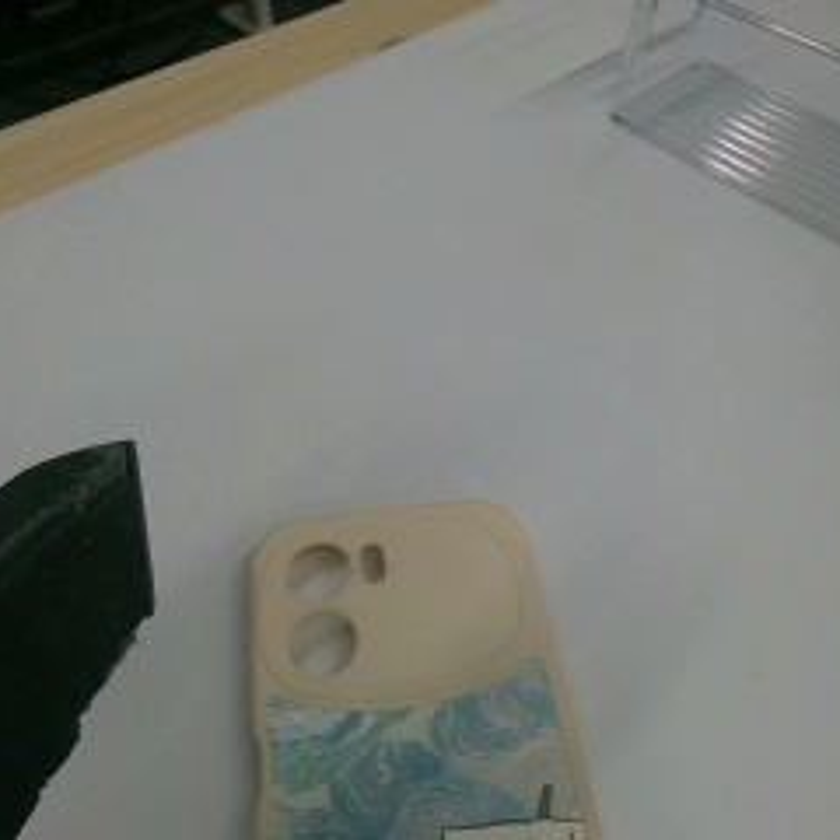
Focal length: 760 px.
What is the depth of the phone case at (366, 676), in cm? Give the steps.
Actual size ≈ 8.3 cm
Edges: (255, 681), (559, 670)
Apparent size = sqrt((559 - 255)^2 + (681 - 670)^2) = 304 px
Depth = focal length * actual size / apparent size = 760 * 8.3 / 304 = 20.8 cm
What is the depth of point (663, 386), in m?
0.286
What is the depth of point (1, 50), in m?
1.507
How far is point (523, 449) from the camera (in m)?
0.265
